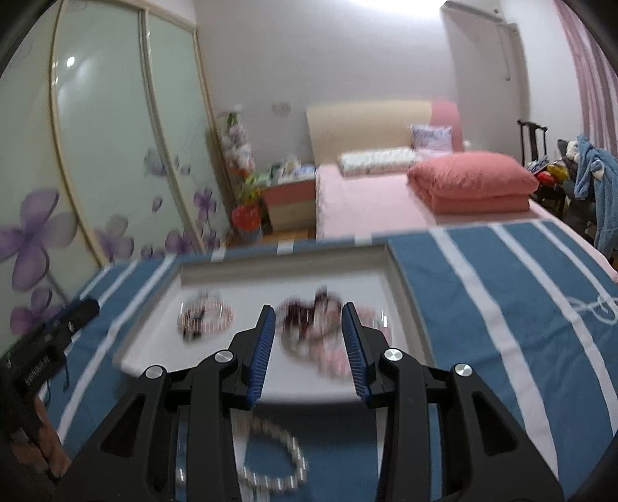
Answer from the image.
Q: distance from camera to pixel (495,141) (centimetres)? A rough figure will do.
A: approx. 177 cm
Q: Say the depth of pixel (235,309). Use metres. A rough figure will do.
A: approx. 0.29 m
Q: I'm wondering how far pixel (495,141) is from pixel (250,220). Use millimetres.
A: approx. 2657 mm
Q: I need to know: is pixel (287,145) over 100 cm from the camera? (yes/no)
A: yes
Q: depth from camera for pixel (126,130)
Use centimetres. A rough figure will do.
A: approx. 90 cm
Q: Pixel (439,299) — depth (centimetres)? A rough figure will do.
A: approx. 24 cm
